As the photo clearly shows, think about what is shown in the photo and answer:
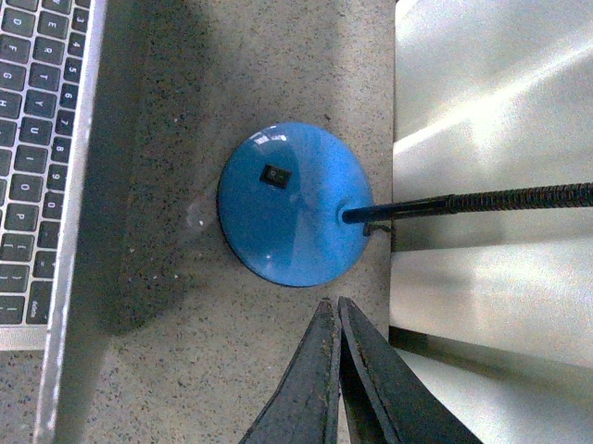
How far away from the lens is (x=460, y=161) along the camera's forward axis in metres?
0.30

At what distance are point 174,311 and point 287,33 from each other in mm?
266

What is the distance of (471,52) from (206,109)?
252 mm

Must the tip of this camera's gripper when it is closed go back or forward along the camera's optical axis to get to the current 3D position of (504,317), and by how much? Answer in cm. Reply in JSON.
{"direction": "forward", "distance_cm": 13.6}

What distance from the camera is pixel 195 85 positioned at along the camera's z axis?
298mm

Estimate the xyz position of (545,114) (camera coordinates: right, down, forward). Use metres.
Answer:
(0.157, -0.071, 0.232)

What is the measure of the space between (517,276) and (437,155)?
0.13 m

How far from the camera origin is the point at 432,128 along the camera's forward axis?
1.094ft

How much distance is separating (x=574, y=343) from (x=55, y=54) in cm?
37.1

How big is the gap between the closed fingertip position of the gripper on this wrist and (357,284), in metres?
0.25

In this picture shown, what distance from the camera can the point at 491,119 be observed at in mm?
265

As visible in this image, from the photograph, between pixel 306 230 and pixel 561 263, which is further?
pixel 306 230

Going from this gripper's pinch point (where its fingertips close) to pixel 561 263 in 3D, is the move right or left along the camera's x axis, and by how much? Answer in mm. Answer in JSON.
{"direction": "right", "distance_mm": 146}

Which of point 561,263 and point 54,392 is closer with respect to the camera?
point 54,392

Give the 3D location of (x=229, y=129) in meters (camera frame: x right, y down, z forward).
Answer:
(-0.056, -0.080, 0.306)

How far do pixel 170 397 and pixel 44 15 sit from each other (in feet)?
0.93

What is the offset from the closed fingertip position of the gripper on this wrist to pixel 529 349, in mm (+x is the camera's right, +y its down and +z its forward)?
(137, 54, 127)

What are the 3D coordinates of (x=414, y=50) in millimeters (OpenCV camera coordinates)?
(126, -189, 393)

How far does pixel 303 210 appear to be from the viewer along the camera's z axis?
29.8 centimetres

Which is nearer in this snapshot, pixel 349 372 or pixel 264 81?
pixel 349 372

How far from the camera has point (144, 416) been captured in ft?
0.84

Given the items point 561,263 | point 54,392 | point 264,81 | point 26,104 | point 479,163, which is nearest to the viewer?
point 54,392

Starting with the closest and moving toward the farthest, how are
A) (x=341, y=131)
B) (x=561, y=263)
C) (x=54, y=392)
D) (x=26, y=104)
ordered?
(x=54, y=392), (x=561, y=263), (x=26, y=104), (x=341, y=131)

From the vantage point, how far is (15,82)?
0.788ft

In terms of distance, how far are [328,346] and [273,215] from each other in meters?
0.22

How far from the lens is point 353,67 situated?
37.0 centimetres

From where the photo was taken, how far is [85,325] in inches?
3.74
